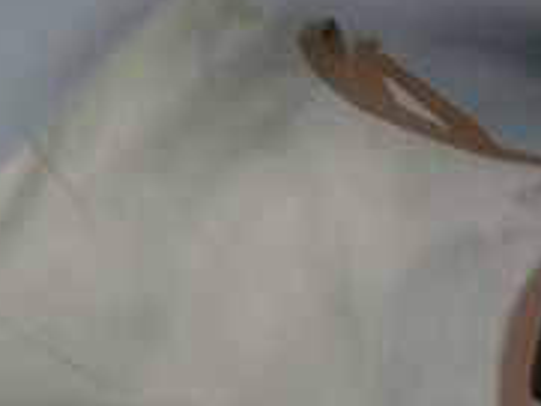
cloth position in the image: [240, 335]
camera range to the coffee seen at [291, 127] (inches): Not in this picture
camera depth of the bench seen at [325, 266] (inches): No bench visible
